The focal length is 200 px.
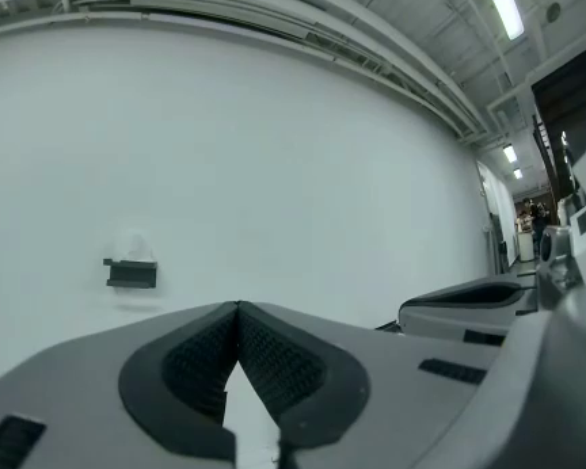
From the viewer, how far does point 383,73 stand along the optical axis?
5.139 feet

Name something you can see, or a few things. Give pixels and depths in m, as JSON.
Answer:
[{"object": "black holder", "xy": [132, 275], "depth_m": 0.562}]

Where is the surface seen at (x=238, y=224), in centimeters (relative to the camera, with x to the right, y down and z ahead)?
(-21.8, -3.9, 79.9)

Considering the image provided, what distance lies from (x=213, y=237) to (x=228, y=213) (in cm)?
11.8

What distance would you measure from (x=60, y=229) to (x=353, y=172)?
1454 mm

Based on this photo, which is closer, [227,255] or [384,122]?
[227,255]

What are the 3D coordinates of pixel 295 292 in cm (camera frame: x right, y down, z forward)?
(1.3, 24.6, 89.0)

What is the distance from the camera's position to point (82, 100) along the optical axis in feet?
1.546

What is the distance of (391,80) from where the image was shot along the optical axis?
1611mm

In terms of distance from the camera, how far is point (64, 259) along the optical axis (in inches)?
17.28

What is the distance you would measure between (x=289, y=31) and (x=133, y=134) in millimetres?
1301

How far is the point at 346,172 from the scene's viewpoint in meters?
1.170

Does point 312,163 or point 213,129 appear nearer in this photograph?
point 213,129

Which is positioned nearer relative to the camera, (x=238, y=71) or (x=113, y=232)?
(x=113, y=232)

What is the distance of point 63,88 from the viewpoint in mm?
408

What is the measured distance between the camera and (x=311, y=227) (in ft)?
3.212

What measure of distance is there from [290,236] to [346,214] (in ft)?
1.209

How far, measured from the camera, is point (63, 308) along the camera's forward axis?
41.9cm
